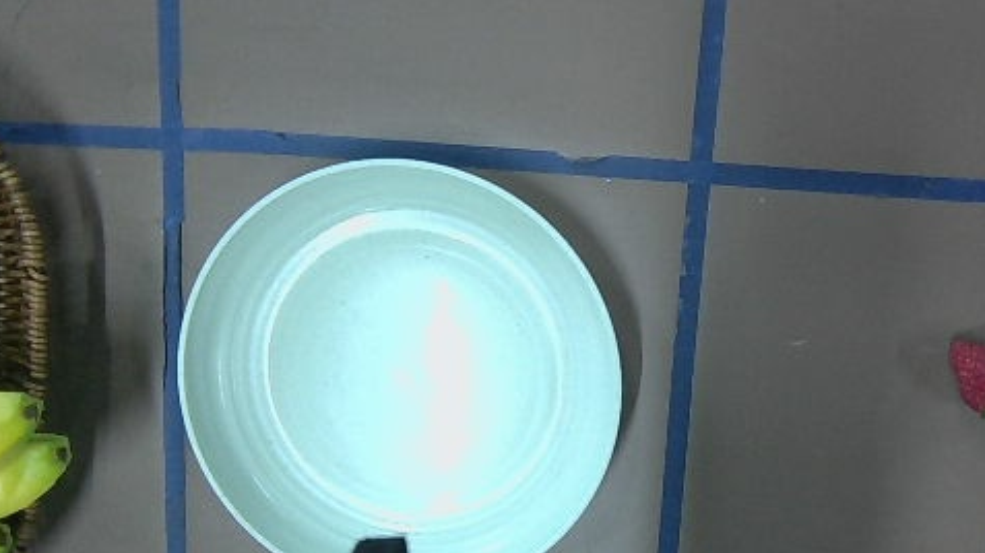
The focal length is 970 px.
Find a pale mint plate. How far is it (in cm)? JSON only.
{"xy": [399, 347], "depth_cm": 43.9}
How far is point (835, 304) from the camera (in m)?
0.43
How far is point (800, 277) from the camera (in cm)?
43.1
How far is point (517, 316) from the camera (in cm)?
43.3
